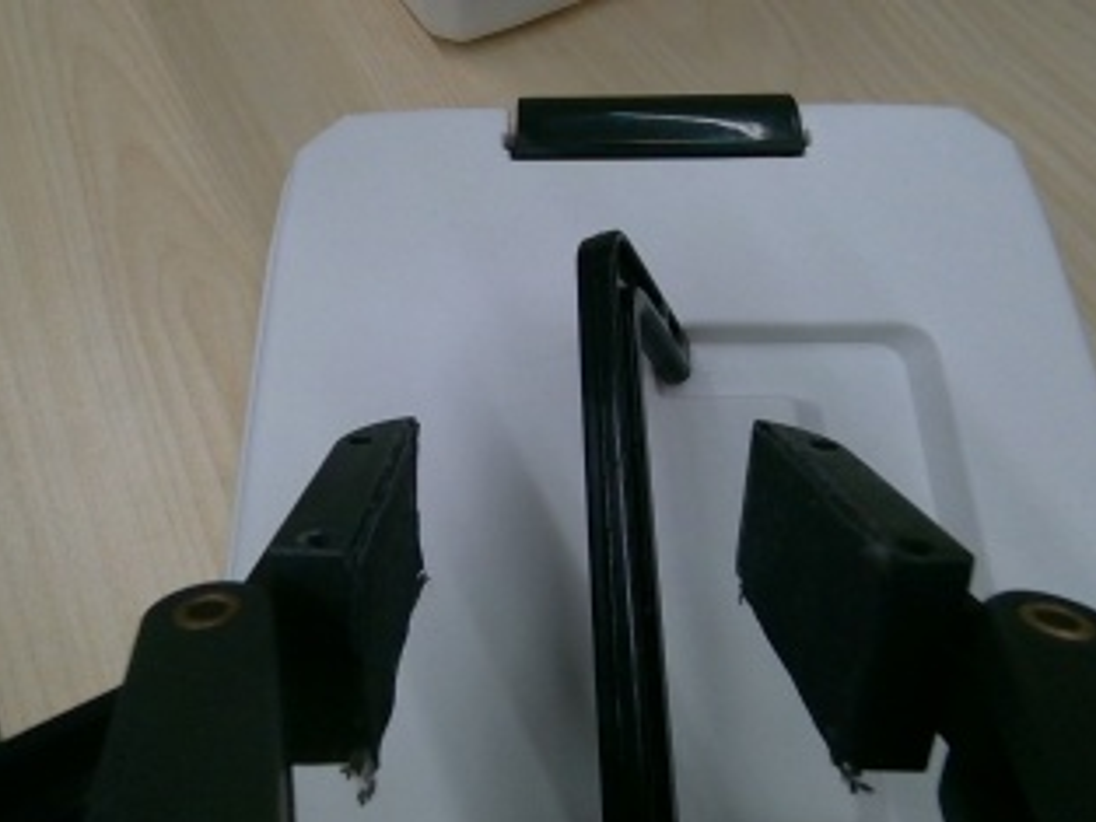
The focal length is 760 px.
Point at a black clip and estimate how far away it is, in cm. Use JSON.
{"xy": [656, 124], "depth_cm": 17.4}
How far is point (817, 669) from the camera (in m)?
0.082
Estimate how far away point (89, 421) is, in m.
0.186
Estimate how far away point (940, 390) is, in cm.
15.7
